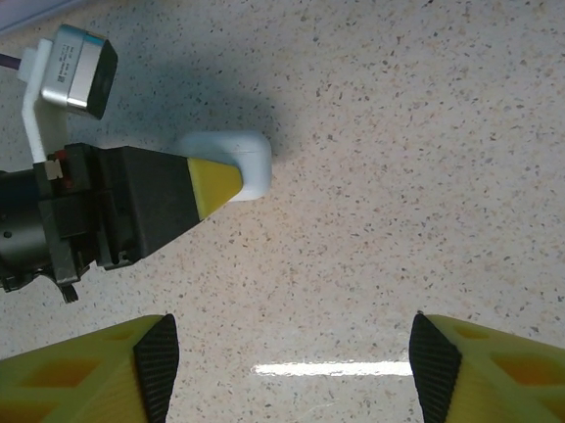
Query: Sighting down the gripper, is the case at (242, 157) within 14 mm of that line? True or false?
Result: false
Query: How far forward until the jaws are level with the case at (242, 157)?
Result: 152 mm
